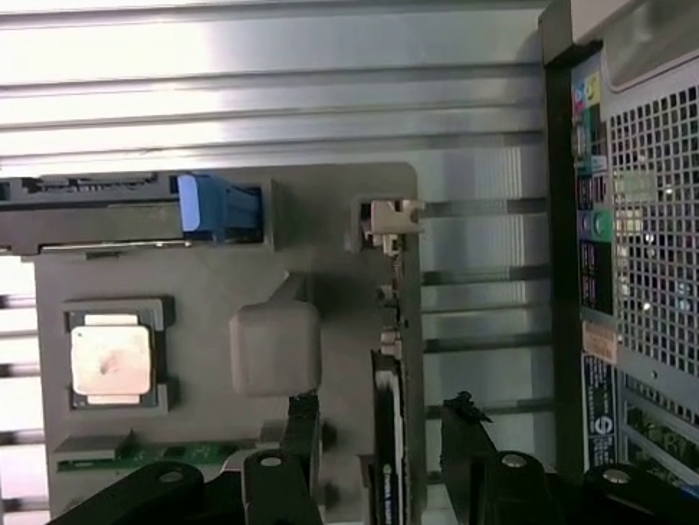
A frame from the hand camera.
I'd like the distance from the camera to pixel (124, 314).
Close to 12.2 in.
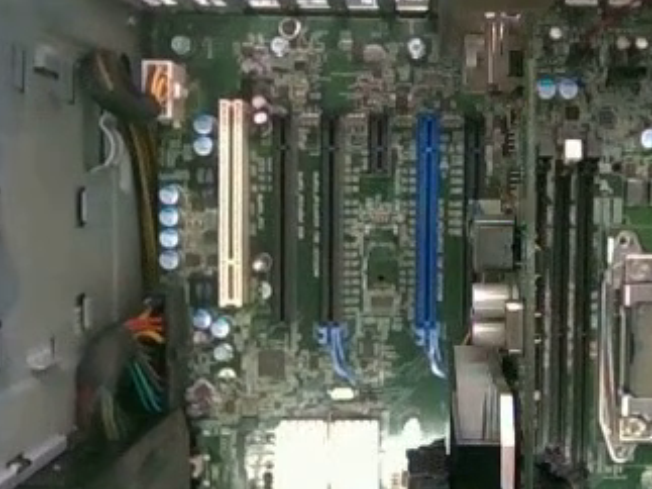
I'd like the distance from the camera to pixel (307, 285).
Close to 13.7 in.
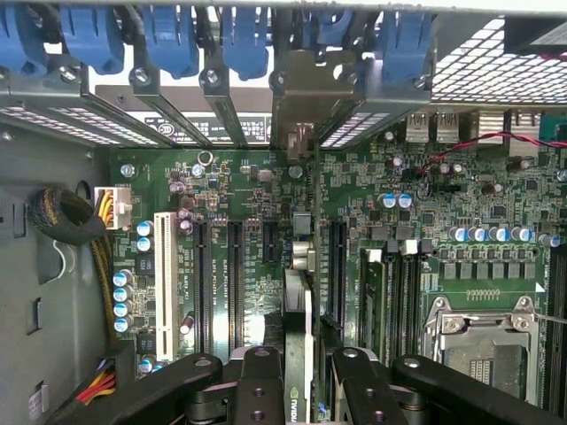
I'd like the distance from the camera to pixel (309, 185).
Close to 8.3 in.
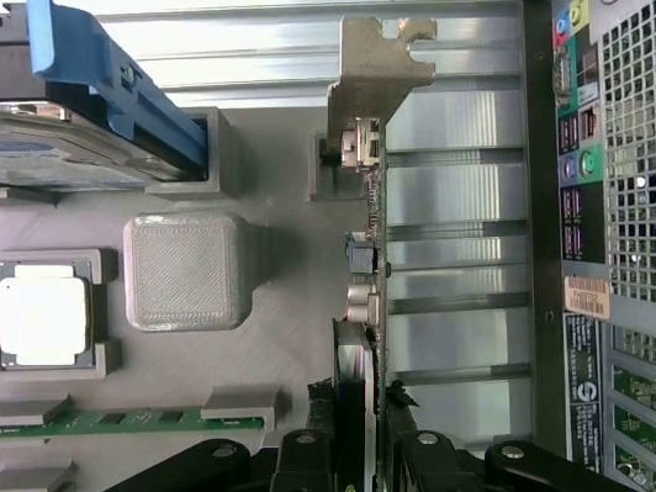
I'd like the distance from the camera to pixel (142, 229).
Close to 4.5 in.
